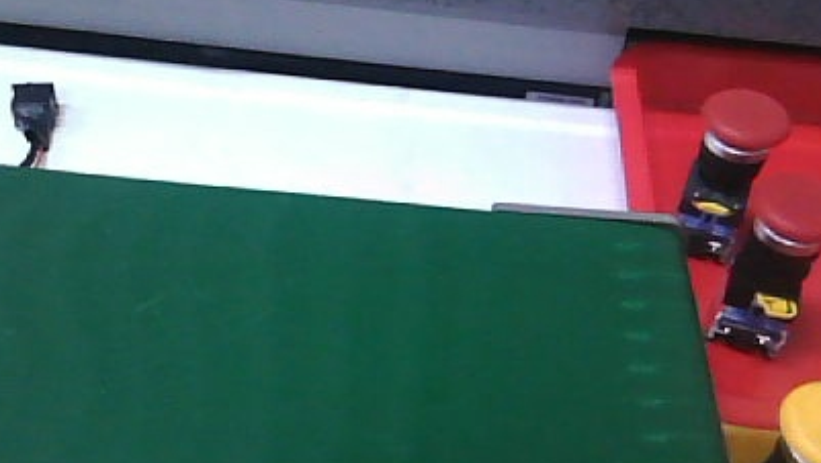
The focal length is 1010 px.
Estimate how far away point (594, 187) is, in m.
0.52
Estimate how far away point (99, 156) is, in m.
0.51
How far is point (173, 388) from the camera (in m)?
0.33
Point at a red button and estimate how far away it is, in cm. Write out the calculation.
Location: (746, 117)
Opposite edges: (705, 119), (789, 119)
Span in the image = 789 − 705 = 84 px
Physical span ≈ 3.6 cm
Depth = focal length × physical span / span in the image = 1010 × 3.6 / 84 = 43.3 cm
